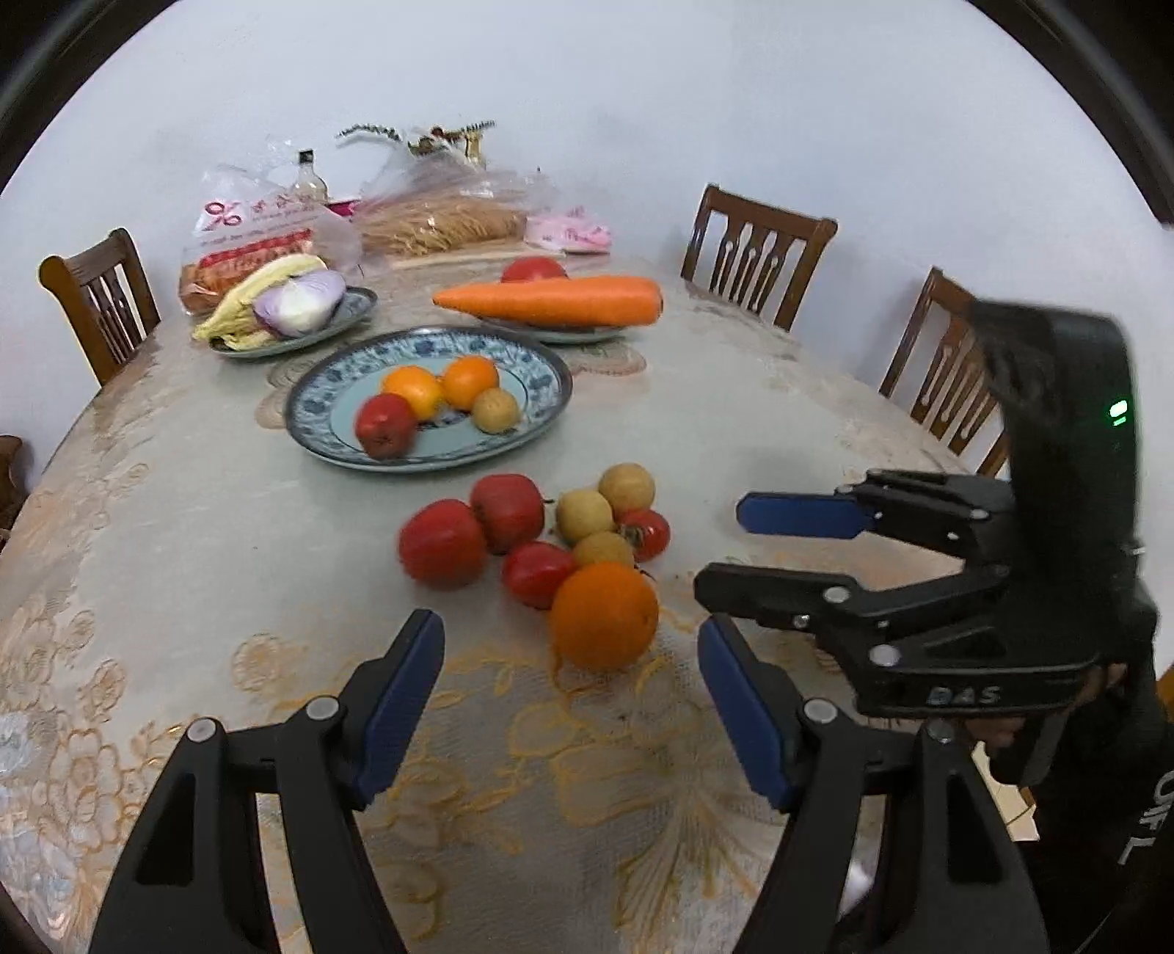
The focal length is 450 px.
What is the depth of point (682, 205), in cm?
127.5
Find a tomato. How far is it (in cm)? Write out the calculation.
Pixel: (442, 541)
Opposite edges: (403, 567), (481, 528)
Span in the image = √((481 - 403)² + (567 - 528)²) = 87 px
True span ≈ 3.1 cm
Depth = focal length · true span / span in the image = 450 · 3.1 / 87 = 16.0 cm
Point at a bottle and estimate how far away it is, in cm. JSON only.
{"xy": [315, 183], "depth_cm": 58.7}
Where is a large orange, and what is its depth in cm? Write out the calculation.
Pixel: (605, 614)
Opposite edges: (586, 669), (621, 565)
Span in the image = √((621 - 586)² + (669 - 565)²) = 110 px
True span ≈ 3.5 cm
Depth = focal length · true span / span in the image = 450 · 3.5 / 110 = 14.3 cm
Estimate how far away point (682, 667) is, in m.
0.153
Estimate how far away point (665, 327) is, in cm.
42.7
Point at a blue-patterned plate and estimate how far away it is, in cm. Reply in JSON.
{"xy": [323, 402], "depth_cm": 24.8}
